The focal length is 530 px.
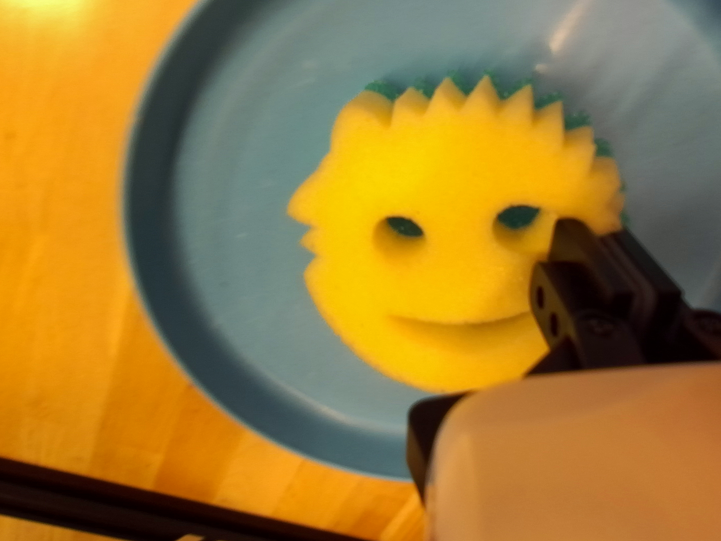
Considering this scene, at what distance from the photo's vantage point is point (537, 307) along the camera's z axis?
0.144 metres

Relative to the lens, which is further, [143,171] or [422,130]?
[143,171]

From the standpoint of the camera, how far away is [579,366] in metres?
0.103

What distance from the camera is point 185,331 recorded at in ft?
0.732

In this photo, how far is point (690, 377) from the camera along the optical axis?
76mm

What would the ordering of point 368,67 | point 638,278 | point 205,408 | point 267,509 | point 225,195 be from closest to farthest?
point 638,278, point 368,67, point 225,195, point 205,408, point 267,509

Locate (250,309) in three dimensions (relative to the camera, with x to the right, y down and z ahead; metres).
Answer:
(-0.048, 0.017, 0.233)

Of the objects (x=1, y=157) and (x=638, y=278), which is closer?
(x=638, y=278)

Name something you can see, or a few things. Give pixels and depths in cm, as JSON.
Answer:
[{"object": "blue plate", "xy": [246, 400], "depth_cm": 24.5}, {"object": "yellow sponge", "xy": [442, 250], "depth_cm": 15.7}]

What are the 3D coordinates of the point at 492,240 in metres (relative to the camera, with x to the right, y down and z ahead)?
(0.038, -0.009, 0.153)

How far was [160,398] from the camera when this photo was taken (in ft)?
0.880

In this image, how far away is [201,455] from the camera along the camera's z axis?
0.293 metres

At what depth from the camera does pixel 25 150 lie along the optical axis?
0.644 ft

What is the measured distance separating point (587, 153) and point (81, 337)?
0.735 ft

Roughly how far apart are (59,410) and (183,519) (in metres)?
0.094

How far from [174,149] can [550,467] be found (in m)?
0.167

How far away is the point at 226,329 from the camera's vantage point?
23.8 centimetres

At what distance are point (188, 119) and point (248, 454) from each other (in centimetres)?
18.7
